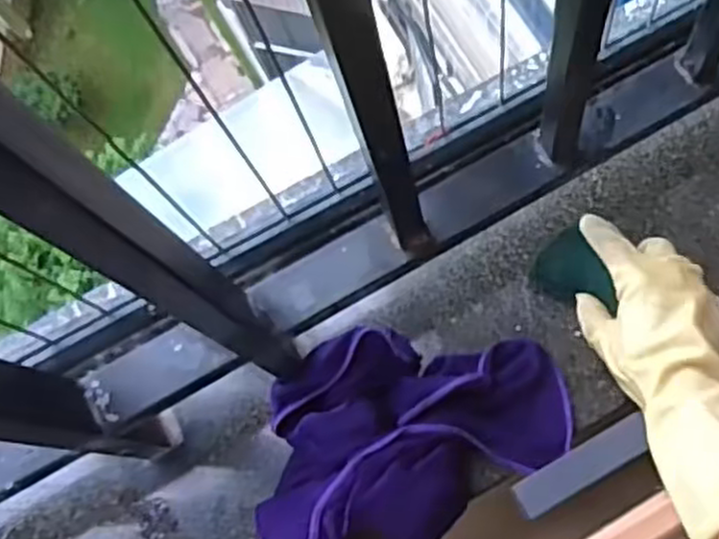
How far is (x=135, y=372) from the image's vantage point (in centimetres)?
53.3

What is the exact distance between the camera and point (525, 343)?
579mm

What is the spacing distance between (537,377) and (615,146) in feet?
0.605

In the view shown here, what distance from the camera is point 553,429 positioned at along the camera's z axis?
565mm

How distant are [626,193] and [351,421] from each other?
29.1 cm

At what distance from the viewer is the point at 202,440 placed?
24.28 inches

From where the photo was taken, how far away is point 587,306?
1.862 ft

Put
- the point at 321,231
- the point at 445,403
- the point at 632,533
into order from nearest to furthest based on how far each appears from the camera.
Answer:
the point at 632,533
the point at 445,403
the point at 321,231

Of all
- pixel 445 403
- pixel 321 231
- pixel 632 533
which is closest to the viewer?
pixel 632 533

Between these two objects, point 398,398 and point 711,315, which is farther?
point 398,398

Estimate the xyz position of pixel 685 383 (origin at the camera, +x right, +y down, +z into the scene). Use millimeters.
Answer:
(216, 76, 476)

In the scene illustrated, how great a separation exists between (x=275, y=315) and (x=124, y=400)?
0.367 feet

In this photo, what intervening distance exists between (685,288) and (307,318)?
0.861 feet

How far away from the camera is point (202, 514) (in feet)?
1.971

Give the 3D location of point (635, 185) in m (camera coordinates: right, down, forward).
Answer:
(0.232, -0.071, 0.614)

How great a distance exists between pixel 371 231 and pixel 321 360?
0.121 m

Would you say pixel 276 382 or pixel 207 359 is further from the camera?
pixel 276 382

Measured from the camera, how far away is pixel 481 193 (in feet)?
1.717

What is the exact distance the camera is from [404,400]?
1.878 ft

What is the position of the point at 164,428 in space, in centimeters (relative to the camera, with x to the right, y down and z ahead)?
(-14.6, 12.3, 61.7)

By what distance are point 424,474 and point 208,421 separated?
18.1 centimetres

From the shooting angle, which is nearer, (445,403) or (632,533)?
(632,533)

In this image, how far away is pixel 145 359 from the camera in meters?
0.534
